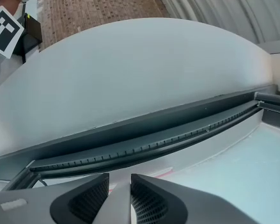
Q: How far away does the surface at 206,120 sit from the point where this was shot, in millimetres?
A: The camera is 212 millimetres from the surface at 206,120.
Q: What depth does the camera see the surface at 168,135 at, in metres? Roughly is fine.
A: Somewhere near 0.18 metres.
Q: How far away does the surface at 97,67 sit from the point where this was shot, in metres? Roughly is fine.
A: Its depth is about 0.20 metres.
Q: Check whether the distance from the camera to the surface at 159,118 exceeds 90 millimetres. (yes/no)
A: yes
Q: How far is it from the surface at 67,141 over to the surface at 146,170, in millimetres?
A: The distance is about 189 millimetres.
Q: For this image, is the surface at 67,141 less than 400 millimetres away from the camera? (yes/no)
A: yes
